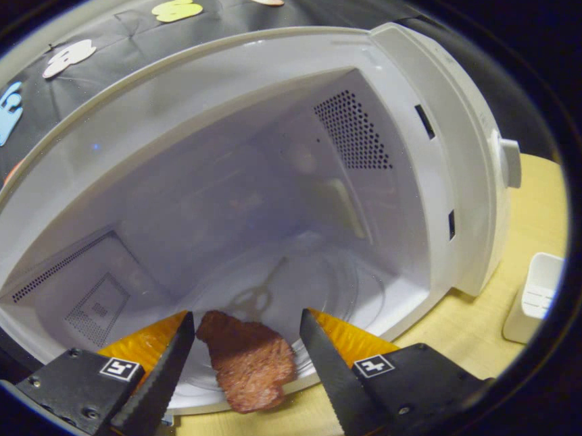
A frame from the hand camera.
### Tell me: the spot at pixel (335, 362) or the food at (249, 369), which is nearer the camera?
spot at pixel (335, 362)

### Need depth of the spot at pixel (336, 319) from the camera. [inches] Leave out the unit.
5

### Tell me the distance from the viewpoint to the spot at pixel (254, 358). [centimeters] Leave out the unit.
14

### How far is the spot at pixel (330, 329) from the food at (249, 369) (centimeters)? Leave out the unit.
8

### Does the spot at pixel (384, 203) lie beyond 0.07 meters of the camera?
yep

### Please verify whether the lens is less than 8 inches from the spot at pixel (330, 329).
yep

